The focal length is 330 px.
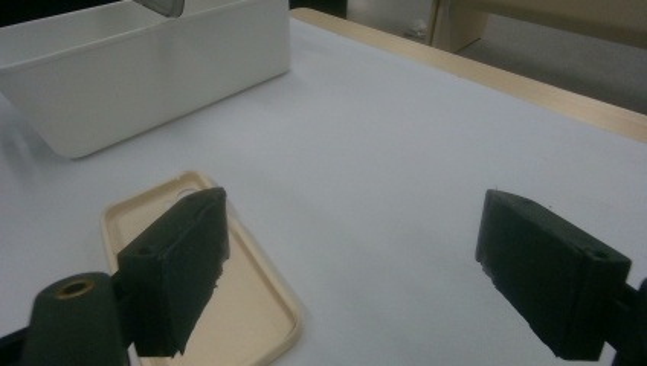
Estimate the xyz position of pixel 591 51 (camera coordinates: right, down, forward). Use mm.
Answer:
(1516, -743, 1860)

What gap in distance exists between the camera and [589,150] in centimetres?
28.0

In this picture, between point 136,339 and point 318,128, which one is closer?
point 136,339

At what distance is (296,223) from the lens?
243 mm

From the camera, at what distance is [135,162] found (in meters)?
0.30

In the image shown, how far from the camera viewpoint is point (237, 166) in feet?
0.95

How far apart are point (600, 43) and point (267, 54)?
7.768 ft

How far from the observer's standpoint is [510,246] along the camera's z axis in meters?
0.08

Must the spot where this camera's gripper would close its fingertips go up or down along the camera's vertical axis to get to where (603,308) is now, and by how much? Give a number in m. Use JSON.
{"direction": "down", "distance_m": 0.018}

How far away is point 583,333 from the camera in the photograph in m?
0.07

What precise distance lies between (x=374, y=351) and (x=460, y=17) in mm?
2021

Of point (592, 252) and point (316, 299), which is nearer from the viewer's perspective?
point (592, 252)

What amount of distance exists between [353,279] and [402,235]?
1.91 inches

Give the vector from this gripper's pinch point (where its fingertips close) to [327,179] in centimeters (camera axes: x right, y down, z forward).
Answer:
(-0.5, -0.9, 16.1)

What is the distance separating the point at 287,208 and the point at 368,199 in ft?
0.20

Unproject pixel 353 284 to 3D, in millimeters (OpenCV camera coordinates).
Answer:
(19, 64, 207)

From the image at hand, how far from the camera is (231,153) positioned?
304mm

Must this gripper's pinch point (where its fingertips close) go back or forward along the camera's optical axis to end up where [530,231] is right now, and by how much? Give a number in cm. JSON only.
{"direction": "back", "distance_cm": 3.5}

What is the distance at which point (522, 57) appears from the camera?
185.2 centimetres

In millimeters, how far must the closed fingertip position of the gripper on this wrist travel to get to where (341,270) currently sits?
114

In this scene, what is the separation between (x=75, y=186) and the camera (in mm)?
281

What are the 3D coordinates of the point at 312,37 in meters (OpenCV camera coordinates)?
(-0.016, -0.209, 0.476)

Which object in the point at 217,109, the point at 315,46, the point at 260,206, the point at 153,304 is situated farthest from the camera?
the point at 315,46

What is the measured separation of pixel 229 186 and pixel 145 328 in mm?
213

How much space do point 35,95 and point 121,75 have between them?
2.44 inches

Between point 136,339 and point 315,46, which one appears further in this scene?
point 315,46

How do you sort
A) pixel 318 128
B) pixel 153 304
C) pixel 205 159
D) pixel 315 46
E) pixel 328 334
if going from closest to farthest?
1. pixel 153 304
2. pixel 328 334
3. pixel 205 159
4. pixel 318 128
5. pixel 315 46
